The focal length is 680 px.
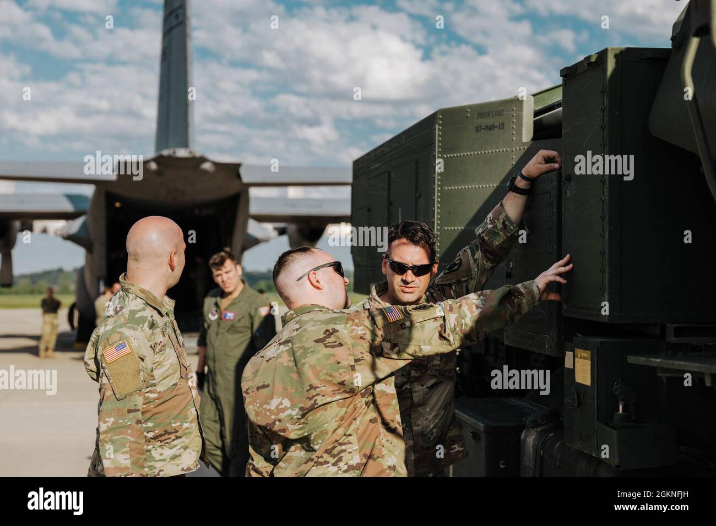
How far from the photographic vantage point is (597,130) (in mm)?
3117

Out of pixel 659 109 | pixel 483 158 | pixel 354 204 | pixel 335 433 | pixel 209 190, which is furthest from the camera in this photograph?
pixel 209 190

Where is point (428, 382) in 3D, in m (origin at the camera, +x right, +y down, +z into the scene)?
(0.33, 0.55, 3.15)

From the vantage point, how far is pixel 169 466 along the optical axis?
278 cm

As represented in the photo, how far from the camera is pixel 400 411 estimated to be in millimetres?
3146

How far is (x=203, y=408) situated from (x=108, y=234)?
445 inches

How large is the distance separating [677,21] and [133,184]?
37.6 ft

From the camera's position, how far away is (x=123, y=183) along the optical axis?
42.7 feet

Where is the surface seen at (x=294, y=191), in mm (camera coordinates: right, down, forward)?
(-1746, -1975, 18891)

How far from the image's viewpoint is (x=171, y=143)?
569 inches

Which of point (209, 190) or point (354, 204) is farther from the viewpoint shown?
point (209, 190)

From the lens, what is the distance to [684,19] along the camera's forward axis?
112 inches

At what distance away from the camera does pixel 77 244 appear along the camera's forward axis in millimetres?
14477

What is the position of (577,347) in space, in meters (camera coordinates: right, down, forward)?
(1.04, 0.40, 3.23)

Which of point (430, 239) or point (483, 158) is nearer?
point (430, 239)

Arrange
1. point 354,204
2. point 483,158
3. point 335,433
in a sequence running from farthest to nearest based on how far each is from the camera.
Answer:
point 354,204
point 483,158
point 335,433

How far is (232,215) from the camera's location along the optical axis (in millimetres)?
14438

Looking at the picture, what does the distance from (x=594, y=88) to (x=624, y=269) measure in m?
0.86

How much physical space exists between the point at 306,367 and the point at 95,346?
983mm

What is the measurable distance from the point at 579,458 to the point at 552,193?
1318 millimetres

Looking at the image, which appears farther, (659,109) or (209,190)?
(209,190)

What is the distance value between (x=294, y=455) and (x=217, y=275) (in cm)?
332
